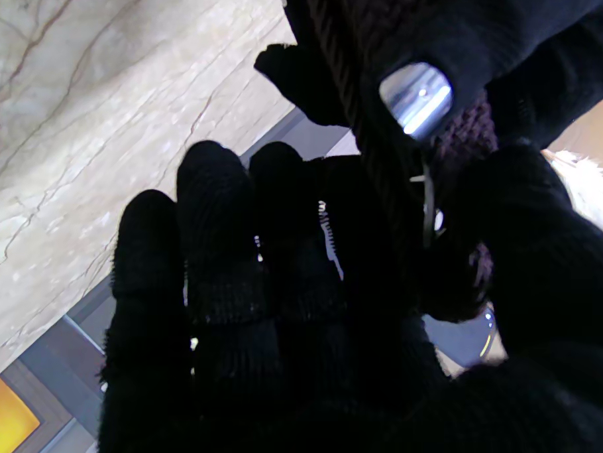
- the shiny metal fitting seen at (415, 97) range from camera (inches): 3
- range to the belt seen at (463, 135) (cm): 9
